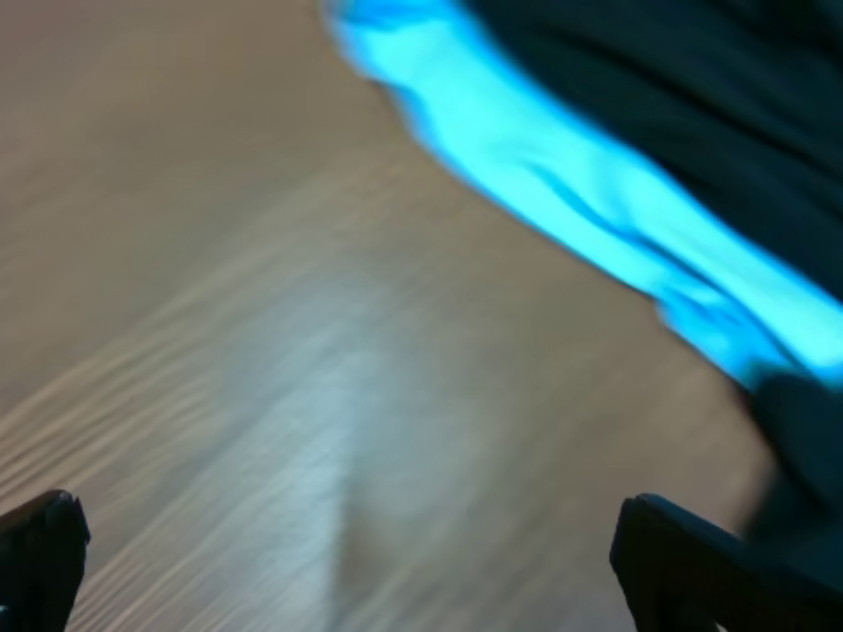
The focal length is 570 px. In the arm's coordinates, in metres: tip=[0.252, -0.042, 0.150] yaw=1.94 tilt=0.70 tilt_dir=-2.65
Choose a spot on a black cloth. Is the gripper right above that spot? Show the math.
Black cloth: pixel (754, 90)
Spot straight below the gripper: (388, 490)
Error right in the image: about 0.182 m
Error up in the image: about 0.189 m
Image right, in the arm's axes = (cos(yaw), sin(yaw)) = (cos(1.94), sin(1.94)) = (-0.361, 0.933)
Image up, in the arm's axes = (-sin(yaw), cos(yaw)) = (-0.933, -0.361)
Move = error right * image right + error up * image up = 0.182 * (-0.361, 0.933) + 0.189 * (-0.933, -0.361) = (-0.242, 0.102) m
New position = tip + move = (0.252, -0.042) + (-0.242, 0.102) = (0.010, 0.060) m
Distance to move = sqrt((-0.242)^2 + 0.102^2) = 0.263 m
Lined up (within 0.02 m)? 0.263 >= 0.02, so no
